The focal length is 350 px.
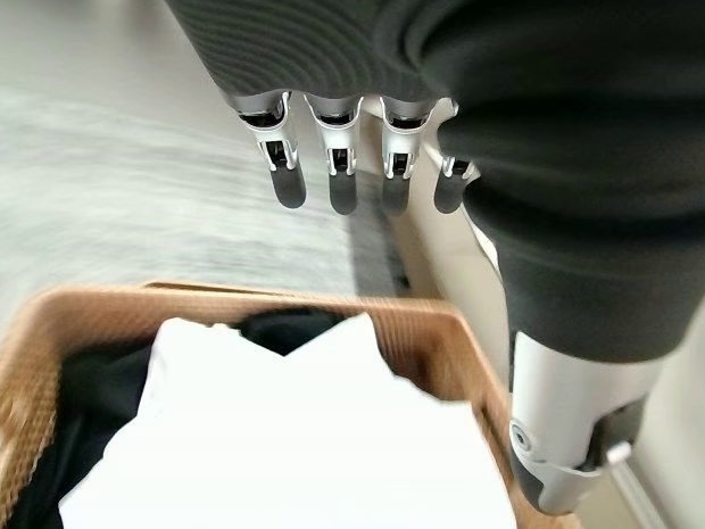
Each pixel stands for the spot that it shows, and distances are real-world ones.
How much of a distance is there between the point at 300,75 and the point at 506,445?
35.0 cm

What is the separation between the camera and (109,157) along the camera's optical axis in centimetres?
79.6

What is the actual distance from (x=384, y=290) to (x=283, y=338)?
437 mm

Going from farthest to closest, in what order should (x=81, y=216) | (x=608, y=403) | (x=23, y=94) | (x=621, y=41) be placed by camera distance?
(x=23, y=94)
(x=81, y=216)
(x=608, y=403)
(x=621, y=41)

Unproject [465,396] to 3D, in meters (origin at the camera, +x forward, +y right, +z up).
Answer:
(0.368, 0.121, -0.141)

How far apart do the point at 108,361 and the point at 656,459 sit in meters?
0.460

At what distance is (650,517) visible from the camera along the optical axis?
0.816ft

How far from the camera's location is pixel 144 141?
0.879 meters

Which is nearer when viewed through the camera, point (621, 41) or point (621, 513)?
point (621, 41)

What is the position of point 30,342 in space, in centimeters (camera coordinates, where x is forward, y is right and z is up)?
(23.4, -21.0, -5.1)

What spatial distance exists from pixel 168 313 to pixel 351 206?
0.673 feet

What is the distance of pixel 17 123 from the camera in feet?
2.593

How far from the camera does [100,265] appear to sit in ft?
1.932

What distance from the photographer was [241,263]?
0.682m

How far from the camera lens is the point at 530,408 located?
7.3 cm

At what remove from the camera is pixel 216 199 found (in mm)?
796

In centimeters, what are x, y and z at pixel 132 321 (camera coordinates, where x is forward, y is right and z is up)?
(29.7, -18.2, -4.8)

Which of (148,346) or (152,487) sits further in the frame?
(148,346)

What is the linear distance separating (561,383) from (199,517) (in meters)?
0.216

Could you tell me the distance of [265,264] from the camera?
27.48 inches

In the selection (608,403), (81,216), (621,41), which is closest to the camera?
(621,41)

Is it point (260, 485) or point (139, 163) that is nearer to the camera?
point (260, 485)

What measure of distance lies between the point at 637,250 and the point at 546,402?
36 millimetres
